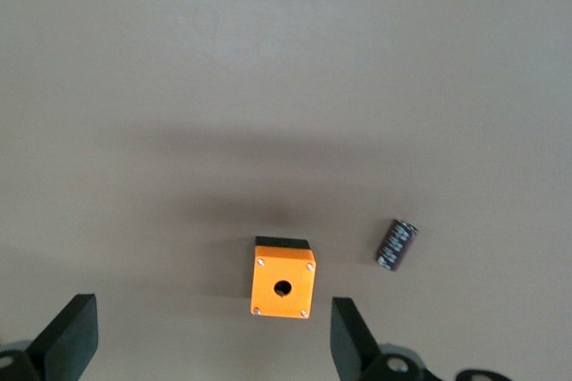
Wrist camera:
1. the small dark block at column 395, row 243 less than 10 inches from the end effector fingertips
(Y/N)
N
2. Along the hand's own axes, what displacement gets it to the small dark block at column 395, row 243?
8.1 inches to the right / 3.2 inches down / 13.0 inches forward
